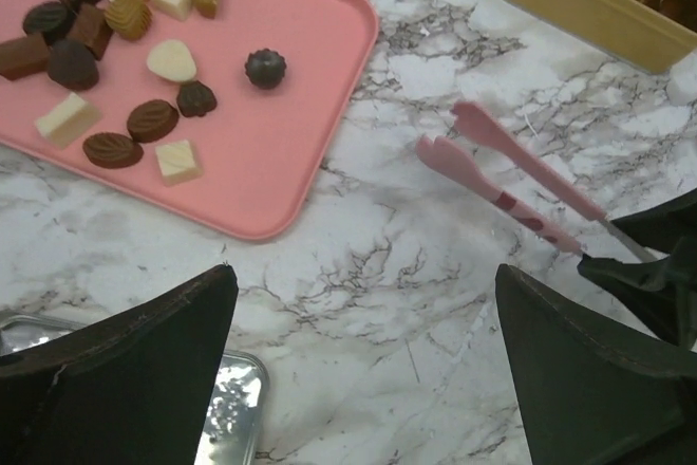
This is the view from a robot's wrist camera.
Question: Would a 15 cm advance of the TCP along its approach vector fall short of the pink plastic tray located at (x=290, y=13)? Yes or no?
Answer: yes

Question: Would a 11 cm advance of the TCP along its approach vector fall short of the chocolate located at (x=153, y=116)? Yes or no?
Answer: yes

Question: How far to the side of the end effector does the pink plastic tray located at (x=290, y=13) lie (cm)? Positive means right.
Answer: -6.8

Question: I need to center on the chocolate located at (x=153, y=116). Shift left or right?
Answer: left

